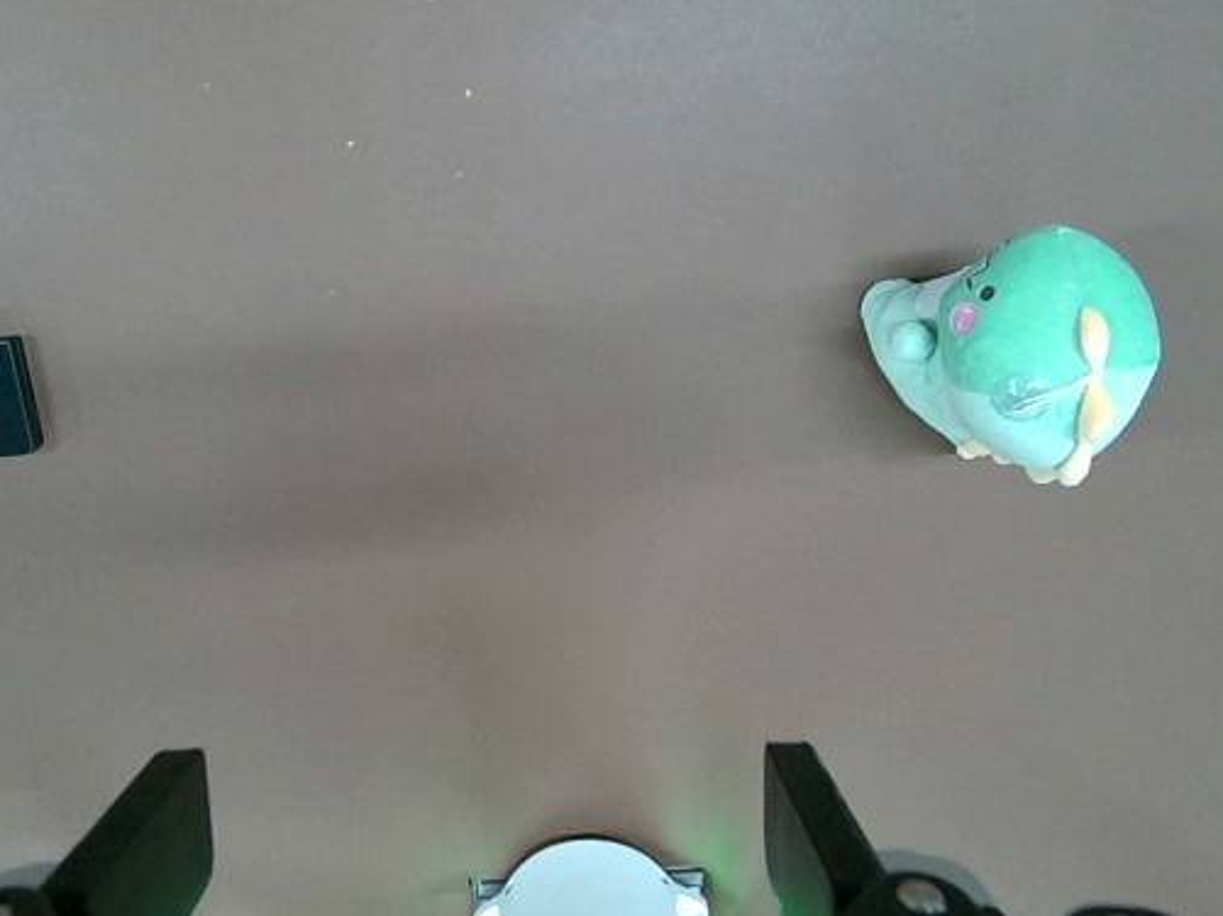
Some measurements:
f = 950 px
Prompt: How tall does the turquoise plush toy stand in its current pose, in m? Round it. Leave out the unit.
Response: 0.18

